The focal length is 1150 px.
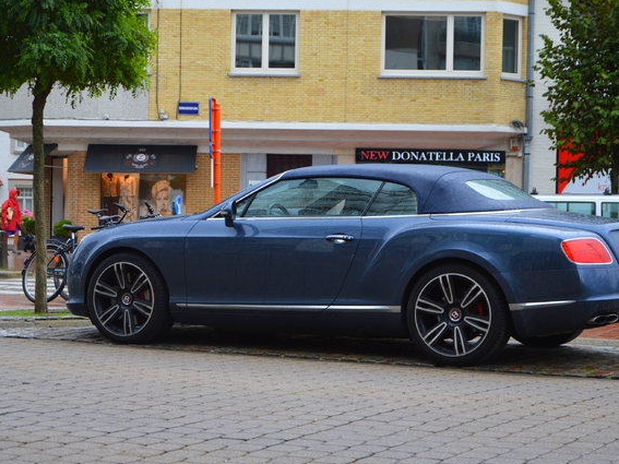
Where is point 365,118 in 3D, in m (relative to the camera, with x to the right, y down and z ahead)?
(1.29, -2.64, 26.63)

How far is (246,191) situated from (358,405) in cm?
311

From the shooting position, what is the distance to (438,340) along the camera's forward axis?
7.97 meters

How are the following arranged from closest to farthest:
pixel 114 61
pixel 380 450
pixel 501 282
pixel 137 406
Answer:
pixel 380 450, pixel 137 406, pixel 501 282, pixel 114 61

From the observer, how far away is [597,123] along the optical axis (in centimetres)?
1942

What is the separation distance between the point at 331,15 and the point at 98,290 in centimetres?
1820

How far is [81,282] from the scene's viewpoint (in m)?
9.41

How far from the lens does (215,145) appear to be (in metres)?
16.0

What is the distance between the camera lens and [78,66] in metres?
11.3

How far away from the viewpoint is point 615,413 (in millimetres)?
6135

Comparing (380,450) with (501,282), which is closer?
(380,450)

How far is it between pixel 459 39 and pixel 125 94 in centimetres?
795

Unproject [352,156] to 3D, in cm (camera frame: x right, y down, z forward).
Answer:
(102, -180, 2734)

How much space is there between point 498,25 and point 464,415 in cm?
2143

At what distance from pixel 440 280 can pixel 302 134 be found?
19.1 metres

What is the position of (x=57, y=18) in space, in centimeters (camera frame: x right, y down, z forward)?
(-251, -213, 1142)

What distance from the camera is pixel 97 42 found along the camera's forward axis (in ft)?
38.8

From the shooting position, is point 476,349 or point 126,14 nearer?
point 476,349

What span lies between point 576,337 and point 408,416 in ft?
13.9

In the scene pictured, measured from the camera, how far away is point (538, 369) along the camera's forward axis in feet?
25.9

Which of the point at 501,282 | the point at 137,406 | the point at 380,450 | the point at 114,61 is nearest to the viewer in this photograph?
the point at 380,450

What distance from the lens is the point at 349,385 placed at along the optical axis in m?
7.00

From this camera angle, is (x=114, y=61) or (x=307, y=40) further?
(x=307, y=40)
